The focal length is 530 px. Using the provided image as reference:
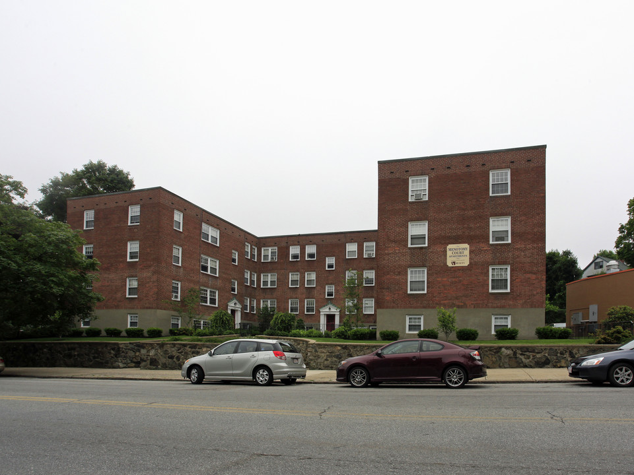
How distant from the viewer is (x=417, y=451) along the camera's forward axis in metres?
6.67

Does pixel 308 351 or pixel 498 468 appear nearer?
pixel 498 468

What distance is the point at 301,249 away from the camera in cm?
5384

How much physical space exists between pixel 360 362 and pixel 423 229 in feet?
57.0

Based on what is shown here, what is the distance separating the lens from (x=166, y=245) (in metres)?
38.2

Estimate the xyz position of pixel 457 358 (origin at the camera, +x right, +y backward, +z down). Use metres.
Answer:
(4.00, -15.07, 3.44)

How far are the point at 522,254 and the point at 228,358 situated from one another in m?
19.5

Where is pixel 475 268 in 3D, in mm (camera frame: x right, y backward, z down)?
(9231, -30885, 1825)

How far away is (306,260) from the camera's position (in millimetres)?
53532

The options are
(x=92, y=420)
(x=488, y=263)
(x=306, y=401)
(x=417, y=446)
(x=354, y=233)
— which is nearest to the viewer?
(x=417, y=446)

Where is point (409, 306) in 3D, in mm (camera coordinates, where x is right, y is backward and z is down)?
(5490, -31668, 4114)

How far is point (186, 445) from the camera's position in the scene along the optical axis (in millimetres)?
7181

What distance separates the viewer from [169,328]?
3801 cm

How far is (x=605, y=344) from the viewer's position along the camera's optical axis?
20946 millimetres

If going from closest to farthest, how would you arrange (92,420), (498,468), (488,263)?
(498,468), (92,420), (488,263)

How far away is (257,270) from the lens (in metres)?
54.8

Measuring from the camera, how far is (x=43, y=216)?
5758 centimetres

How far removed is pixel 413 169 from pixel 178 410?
81.5 ft

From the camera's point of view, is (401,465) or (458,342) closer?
(401,465)

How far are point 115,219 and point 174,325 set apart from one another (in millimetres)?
8965

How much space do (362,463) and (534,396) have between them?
7.69 m

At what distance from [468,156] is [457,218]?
3.77 metres

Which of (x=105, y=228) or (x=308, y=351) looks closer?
(x=308, y=351)
